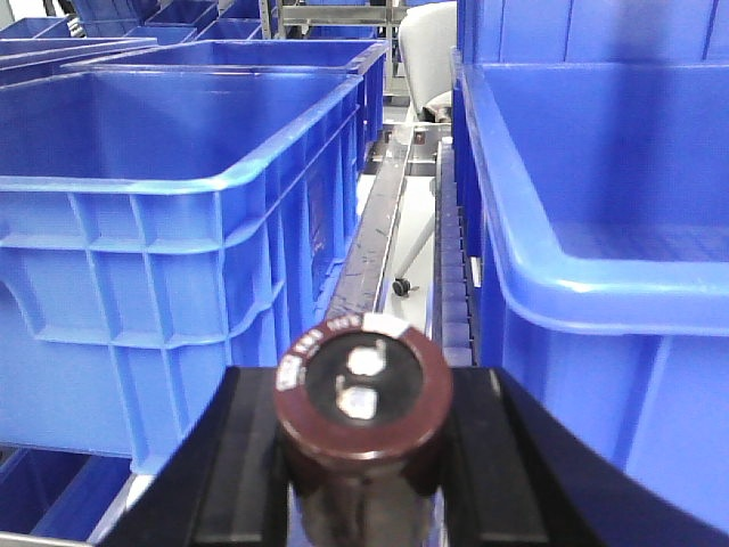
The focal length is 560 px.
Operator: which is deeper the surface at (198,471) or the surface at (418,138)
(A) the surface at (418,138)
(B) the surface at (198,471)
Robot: (A) the surface at (418,138)
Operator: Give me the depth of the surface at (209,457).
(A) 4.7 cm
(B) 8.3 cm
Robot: (B) 8.3 cm
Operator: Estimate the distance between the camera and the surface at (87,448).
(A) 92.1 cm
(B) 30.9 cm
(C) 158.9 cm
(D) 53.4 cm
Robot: (B) 30.9 cm
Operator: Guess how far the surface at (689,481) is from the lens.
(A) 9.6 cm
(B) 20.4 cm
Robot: (B) 20.4 cm
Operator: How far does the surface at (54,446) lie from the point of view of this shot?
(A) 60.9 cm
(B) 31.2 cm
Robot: (B) 31.2 cm
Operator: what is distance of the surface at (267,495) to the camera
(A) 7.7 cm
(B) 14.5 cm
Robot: (A) 7.7 cm
